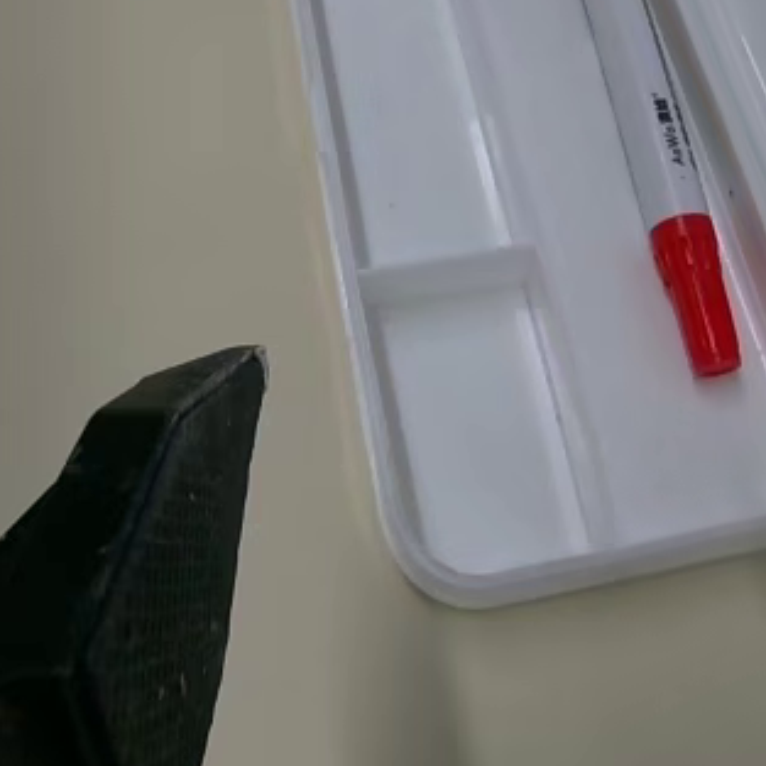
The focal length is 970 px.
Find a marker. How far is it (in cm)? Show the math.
Location: (666, 184)
Edge pixels: (621, 137), (680, 120)
Size in the image = √((680 - 621)² + (137 - 120)²) = 61 px
Physical size ≈ 1.3 cm
Depth = focal length · physical size / size in the image = 970 · 1.3 / 61 = 20.7 cm
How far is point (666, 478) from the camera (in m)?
0.18
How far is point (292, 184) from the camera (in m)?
0.21
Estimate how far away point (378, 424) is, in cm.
18.2
